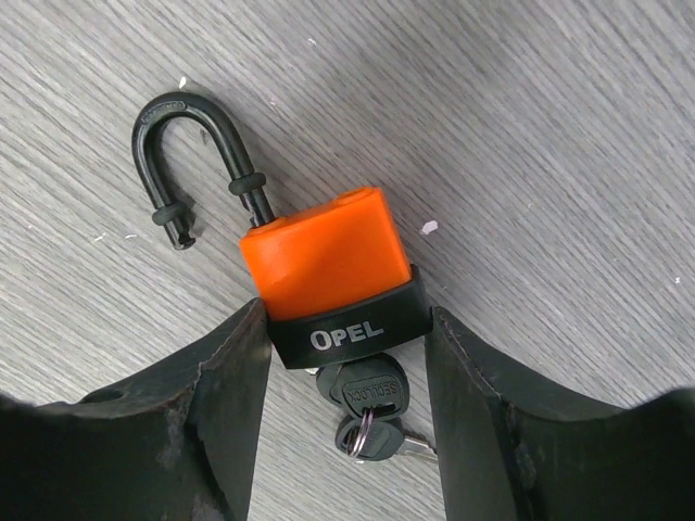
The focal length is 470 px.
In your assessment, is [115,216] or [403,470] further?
[403,470]

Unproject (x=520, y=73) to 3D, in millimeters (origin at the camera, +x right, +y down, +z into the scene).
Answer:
(47, -50, 125)

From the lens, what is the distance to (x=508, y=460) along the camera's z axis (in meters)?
0.071

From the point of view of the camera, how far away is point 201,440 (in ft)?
0.271

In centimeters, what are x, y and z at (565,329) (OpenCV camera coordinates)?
(7.3, 2.3, 15.5)

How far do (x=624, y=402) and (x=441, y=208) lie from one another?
10.1cm

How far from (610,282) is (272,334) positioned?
10.8cm

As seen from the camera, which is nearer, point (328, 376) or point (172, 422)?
point (172, 422)

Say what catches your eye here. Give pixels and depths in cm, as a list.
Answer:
- grey wood-grain table (602,163): 13.3 cm
- key (368,391): 14.9 cm
- padlock (325,255): 12.8 cm

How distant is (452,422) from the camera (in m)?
0.112

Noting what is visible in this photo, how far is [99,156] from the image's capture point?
137 mm

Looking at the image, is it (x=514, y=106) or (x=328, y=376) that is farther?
(x=328, y=376)

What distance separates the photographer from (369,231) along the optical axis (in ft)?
0.412

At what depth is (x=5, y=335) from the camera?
6.40 inches

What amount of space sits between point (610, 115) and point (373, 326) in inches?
3.48

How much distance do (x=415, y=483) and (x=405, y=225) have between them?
0.353 feet

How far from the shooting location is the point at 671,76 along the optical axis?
4.85 inches

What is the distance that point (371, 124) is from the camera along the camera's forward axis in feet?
0.431
